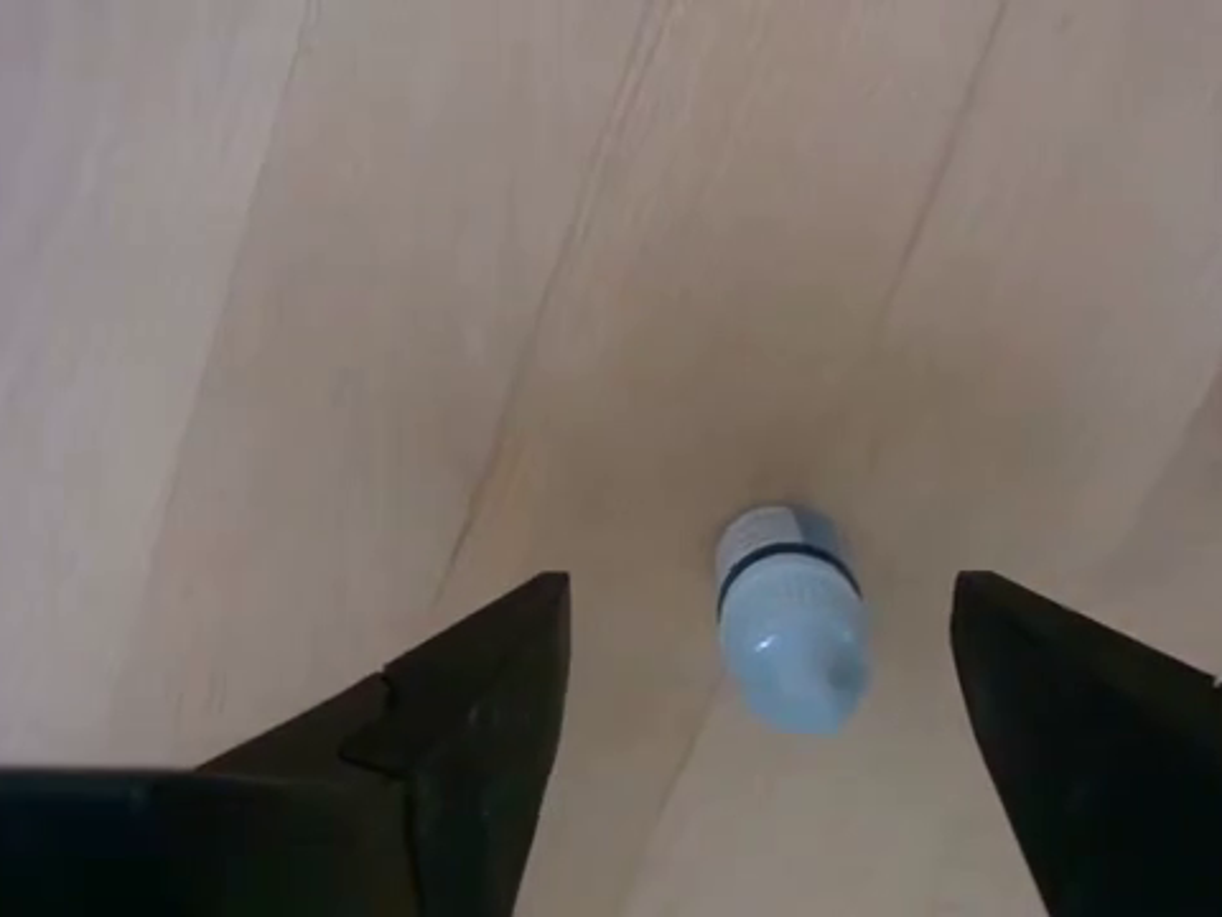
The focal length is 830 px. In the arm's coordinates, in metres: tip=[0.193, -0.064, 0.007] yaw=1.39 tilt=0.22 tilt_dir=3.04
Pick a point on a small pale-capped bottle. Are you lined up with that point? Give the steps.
Small pale-capped bottle: pixel (790, 615)
Spot straight below the gripper: (738, 610)
Offset right in the image ≈ 0.006 m
Offset up in the image ≈ 0.002 m
Image right, in the arm's axes = (cos(yaw), sin(yaw)) = (cos(1.39), sin(1.39)) = (0.180, 0.984)
Image up, in the arm's axes = (-sin(yaw), cos(yaw)) = (-0.984, 0.180)
Move = offset right × image right + offset up × image up = 0.006 × (0.180, 0.984) + 0.002 × (-0.984, 0.180) = (-0.001, 0.006) m
New position = tip + move = (0.193, -0.064) + (-0.001, 0.006) = (0.192, -0.058) m
Distance to move = √((-0.001)² + 0.006²) = 0.006 m
Lined up (within 0.02 m)? 0.006 < 0.02, so yes
